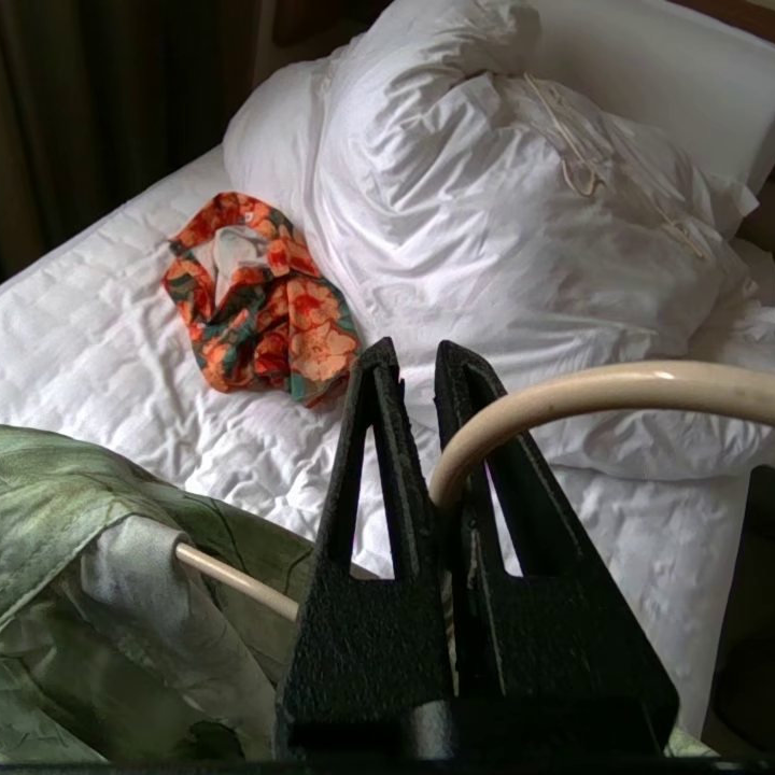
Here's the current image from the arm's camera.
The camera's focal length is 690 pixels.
What's the orange patterned garment's width? Use cm. 23.0
which of the orange patterned garment and the pillows does the camera see from farther away pillows
